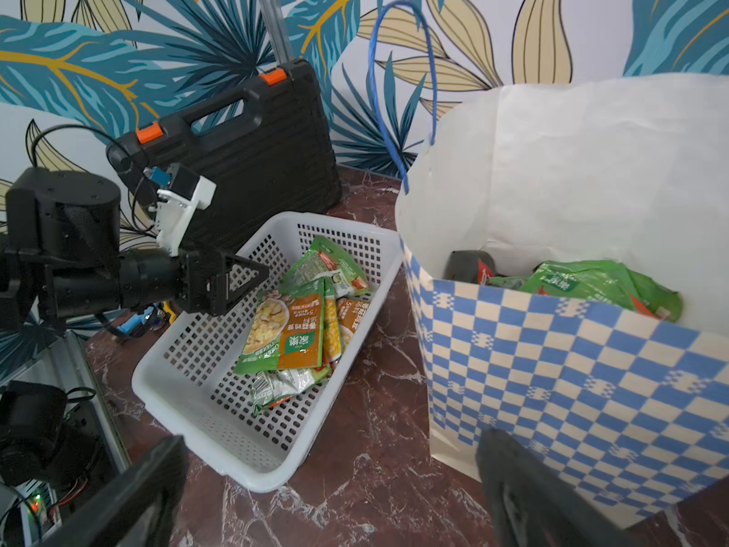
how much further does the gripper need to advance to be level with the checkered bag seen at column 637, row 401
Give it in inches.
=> 2.0
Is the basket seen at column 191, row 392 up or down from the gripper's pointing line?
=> down
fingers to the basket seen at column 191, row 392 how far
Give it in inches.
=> 17.1
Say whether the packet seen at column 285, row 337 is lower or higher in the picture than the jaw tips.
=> higher
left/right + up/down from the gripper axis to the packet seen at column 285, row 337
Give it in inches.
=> 2.8 to the left and 7.8 down
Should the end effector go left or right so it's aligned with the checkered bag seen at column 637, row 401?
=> right
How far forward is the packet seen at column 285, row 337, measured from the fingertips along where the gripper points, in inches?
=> 11.8
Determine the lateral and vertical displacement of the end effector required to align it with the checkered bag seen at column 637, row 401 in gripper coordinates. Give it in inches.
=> 6.1 to the right and 1.5 down
